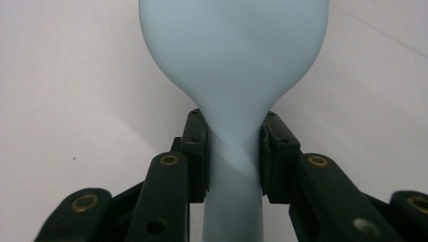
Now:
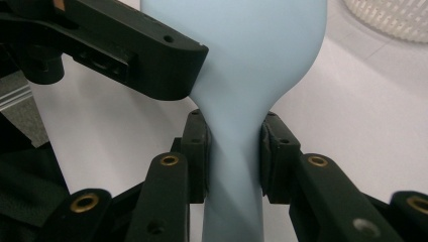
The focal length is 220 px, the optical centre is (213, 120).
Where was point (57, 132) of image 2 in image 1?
out of view
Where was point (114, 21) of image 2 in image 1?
moved
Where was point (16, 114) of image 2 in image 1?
out of view
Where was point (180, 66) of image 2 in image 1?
moved
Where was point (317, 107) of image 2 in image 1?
[80, 59]
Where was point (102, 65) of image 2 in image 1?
moved
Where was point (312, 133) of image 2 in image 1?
[73, 91]
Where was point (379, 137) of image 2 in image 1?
[139, 78]
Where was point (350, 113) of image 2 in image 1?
[114, 57]
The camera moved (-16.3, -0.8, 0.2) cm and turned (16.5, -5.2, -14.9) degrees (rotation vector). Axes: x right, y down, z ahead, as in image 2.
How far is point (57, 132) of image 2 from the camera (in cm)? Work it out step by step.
In image 1: out of view, so can't triangulate
Estimated depth ≈ 18.0 cm
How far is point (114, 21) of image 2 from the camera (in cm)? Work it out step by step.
In image 1: it moved, so can't triangulate
Estimated depth ≈ 5.6 cm
